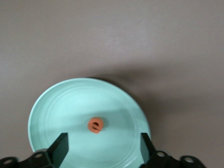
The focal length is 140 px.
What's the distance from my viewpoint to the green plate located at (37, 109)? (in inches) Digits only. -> 8.5
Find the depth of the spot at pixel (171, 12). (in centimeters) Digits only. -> 18.8
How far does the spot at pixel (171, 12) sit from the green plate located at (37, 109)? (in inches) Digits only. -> 9.7
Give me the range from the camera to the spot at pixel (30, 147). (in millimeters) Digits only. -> 257
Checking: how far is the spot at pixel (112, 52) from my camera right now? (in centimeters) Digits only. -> 20.7
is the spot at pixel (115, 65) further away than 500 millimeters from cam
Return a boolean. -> false
